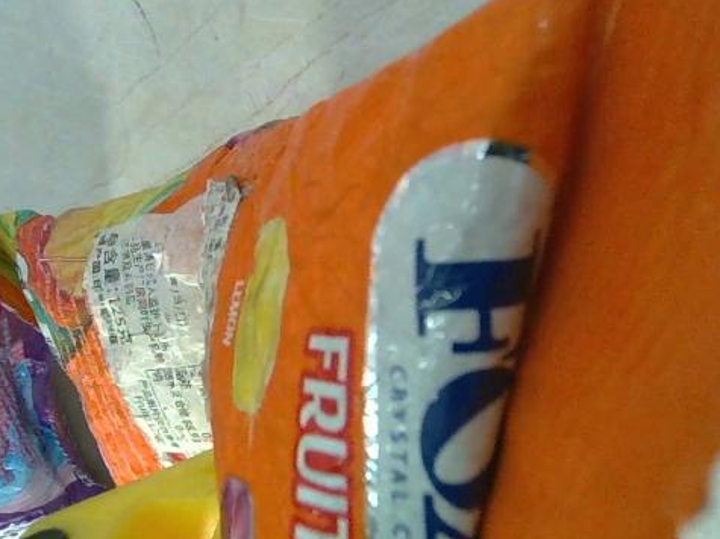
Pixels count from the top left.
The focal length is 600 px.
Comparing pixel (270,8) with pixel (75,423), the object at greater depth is pixel (75,423).
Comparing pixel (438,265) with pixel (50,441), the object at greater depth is pixel (50,441).
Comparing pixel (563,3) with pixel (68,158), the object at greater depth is pixel (68,158).
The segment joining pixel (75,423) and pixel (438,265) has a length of 176 mm.
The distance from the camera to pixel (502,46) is 51 mm.
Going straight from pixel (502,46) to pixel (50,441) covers 190 mm.
